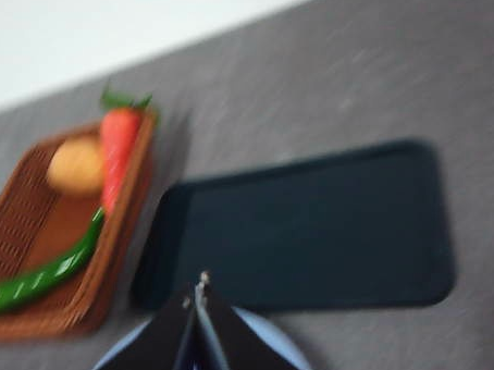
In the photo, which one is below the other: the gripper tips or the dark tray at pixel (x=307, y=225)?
the gripper tips
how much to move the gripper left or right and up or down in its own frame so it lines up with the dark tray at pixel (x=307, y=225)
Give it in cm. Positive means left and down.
(-9.6, 9.8)
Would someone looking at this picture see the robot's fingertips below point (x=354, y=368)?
no
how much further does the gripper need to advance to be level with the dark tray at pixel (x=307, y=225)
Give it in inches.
10.5
